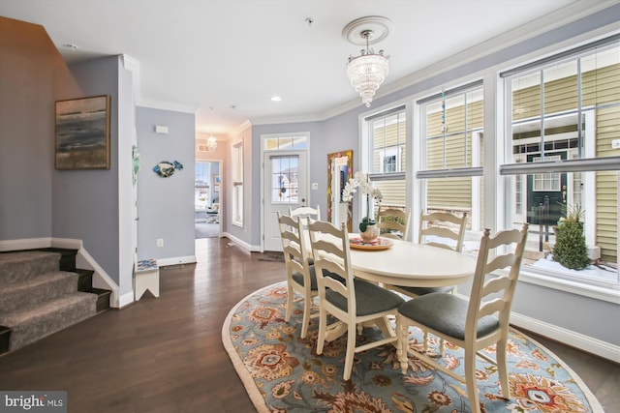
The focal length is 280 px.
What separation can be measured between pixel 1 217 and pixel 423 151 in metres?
4.84

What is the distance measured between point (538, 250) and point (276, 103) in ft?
13.1

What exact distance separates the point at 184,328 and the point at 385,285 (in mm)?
1871

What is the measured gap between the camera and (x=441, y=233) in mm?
2447

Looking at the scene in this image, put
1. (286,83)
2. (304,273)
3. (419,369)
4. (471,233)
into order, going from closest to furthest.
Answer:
(419,369) → (304,273) → (471,233) → (286,83)

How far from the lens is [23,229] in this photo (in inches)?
123

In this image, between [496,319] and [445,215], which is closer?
[496,319]

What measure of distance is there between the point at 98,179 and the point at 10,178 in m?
0.95

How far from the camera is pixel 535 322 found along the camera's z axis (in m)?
2.45

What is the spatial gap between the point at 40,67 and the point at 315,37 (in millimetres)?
3103

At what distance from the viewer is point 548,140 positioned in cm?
249

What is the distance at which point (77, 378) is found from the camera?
6.05 feet

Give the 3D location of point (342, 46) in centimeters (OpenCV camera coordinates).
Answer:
(32, -158, 280)

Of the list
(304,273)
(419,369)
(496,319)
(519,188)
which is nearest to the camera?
(496,319)

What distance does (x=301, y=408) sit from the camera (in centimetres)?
158

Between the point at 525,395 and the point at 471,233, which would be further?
the point at 471,233

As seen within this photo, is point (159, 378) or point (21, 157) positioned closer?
point (159, 378)

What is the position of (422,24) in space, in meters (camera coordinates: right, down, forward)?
(0.97, -1.56, 2.43)

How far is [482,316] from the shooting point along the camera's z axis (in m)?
1.51

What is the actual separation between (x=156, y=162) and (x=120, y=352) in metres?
3.17

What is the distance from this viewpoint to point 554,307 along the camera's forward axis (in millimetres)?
2346

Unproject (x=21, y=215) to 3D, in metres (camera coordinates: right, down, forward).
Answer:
(-3.17, 0.10, 3.12)

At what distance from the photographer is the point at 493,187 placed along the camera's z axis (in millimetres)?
2750
